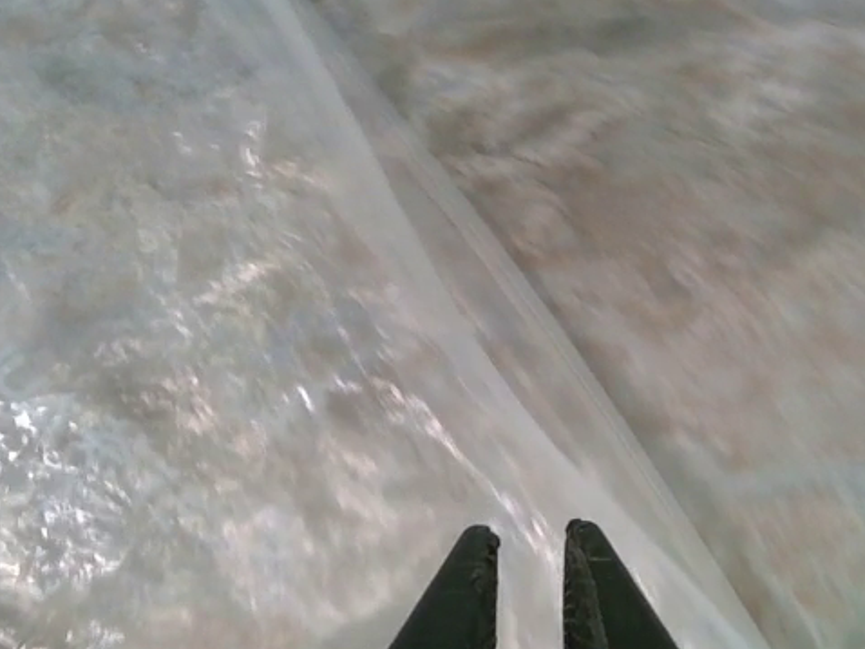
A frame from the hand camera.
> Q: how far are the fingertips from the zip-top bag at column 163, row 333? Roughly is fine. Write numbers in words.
Nine centimetres.
